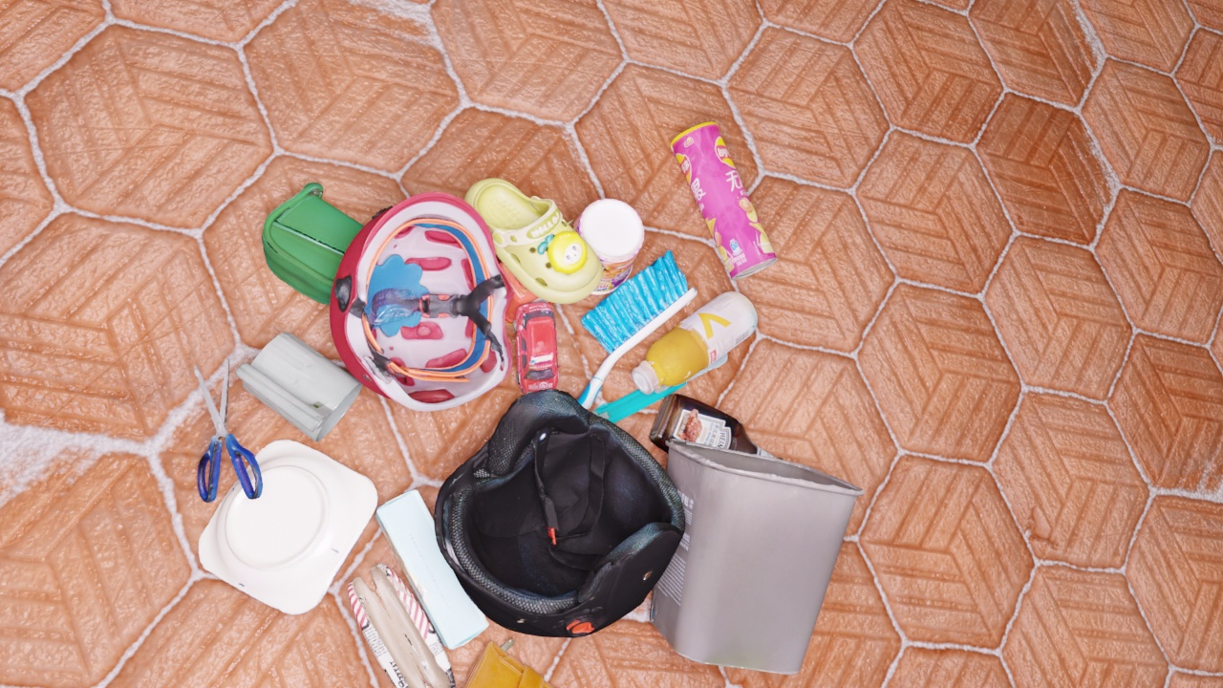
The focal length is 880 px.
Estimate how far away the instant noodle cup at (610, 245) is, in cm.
112.3
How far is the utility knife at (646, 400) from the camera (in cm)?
114.0
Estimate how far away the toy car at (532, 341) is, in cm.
106.3
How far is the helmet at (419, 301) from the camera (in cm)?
99.2
